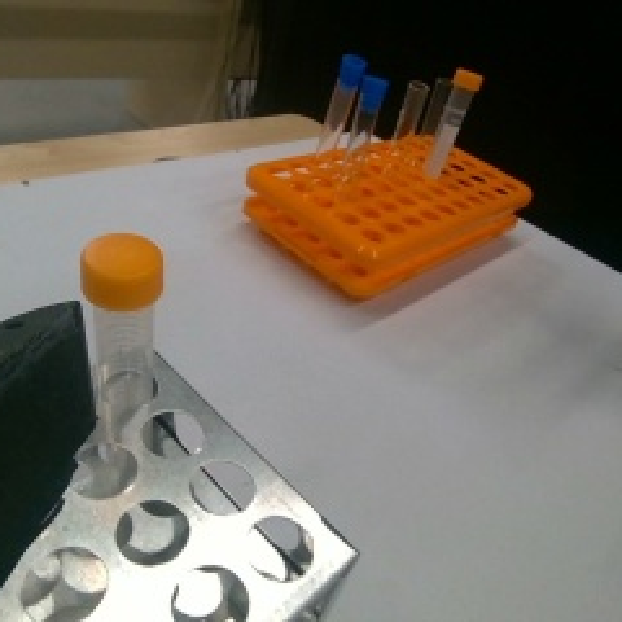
(1) To bring the orange cap seen at <123, 257> to the orange rack seen at <371, 221>, is the motion to the right or to the left in the image?
Options: left | right
Solution: right
(2) Would you say the orange cap seen at <123, 257> is closer to the viewer than the orange rack seen at <371, 221>, or farther from the viewer?
Options: closer | farther
Solution: closer
(3) Does the orange cap seen at <123, 257> span less than 40 mm in width?
Options: No | Yes
Solution: Yes
